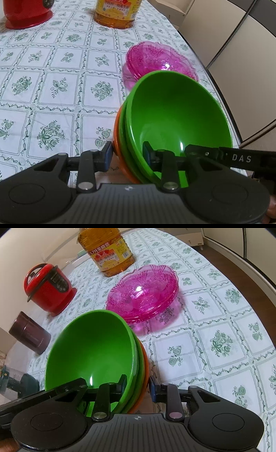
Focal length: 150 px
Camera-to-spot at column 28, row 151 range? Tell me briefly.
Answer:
Maybe 6.7 in.
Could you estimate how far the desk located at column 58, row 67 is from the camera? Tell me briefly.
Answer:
Maybe 10.9 in.
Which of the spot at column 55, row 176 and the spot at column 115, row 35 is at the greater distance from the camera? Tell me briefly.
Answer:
It's the spot at column 115, row 35.
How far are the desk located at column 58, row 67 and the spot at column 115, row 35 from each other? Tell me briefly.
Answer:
approx 9.6 in
